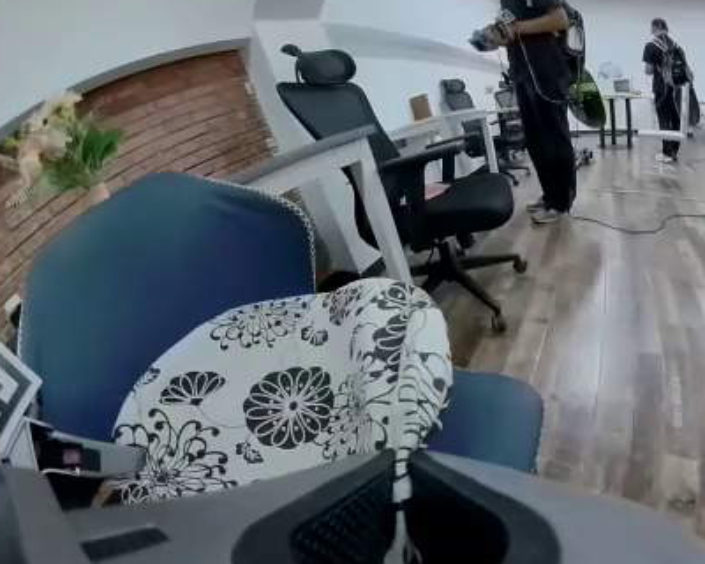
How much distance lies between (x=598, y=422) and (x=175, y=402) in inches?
35.04

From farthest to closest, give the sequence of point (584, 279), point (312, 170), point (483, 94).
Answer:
point (483, 94) → point (584, 279) → point (312, 170)

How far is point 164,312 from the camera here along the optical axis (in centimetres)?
37.7

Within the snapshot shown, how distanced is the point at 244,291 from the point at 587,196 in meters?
2.37

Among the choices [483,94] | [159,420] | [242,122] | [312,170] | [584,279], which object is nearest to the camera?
[159,420]

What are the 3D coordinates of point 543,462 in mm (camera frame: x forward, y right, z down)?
(450, 455, 434)

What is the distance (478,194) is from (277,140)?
1.15 m

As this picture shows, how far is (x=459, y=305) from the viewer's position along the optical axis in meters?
1.06

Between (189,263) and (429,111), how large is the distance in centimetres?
235.8

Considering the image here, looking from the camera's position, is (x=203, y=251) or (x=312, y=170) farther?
(x=312, y=170)

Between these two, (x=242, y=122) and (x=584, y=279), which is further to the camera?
(x=242, y=122)

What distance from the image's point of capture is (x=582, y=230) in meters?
1.23

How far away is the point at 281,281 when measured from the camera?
434mm

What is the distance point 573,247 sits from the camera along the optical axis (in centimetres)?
112.0

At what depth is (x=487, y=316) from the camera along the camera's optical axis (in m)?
0.94

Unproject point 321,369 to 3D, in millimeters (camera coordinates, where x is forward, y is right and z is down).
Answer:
(267, -33, 89)

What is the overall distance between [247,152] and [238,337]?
1.36 m

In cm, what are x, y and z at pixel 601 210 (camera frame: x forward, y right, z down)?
(134.4, 165.4, -56.1)

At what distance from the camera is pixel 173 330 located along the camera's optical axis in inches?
14.80

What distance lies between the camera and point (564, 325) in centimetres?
76.3

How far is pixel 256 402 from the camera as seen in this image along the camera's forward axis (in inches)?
10.30

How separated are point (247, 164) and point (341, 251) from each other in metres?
0.67

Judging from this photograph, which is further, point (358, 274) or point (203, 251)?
point (358, 274)
